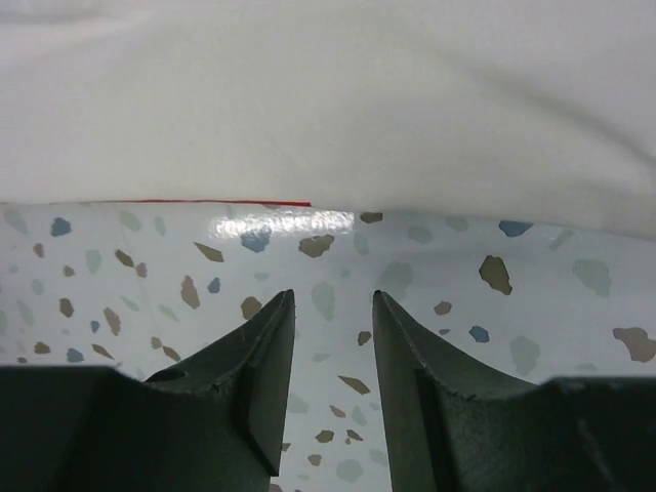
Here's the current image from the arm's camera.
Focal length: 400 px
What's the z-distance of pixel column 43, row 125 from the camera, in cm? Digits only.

21.9

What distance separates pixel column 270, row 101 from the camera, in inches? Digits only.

6.9

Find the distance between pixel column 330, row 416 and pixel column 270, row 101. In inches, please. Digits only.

6.8

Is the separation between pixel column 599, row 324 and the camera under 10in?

Yep

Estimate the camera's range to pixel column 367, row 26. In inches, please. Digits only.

6.0

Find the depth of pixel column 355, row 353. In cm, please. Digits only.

21.1

